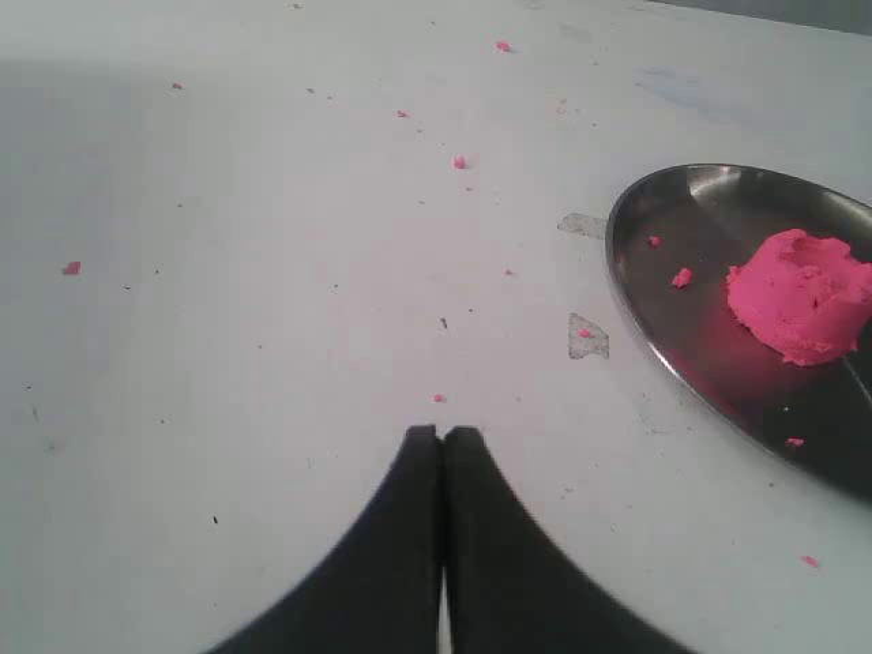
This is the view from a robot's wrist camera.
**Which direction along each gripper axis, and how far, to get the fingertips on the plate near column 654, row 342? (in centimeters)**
10.4 centimetres to the right, 6.3 centimetres down and 19.6 centimetres forward

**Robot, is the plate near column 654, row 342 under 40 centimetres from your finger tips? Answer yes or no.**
Yes

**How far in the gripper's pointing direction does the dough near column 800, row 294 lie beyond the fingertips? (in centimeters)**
20.9 centimetres

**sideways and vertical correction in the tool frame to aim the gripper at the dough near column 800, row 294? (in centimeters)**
17.6 centimetres to the right and 4.3 centimetres down

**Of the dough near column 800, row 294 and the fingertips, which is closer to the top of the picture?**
The dough near column 800, row 294

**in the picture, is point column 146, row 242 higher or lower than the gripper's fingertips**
Higher

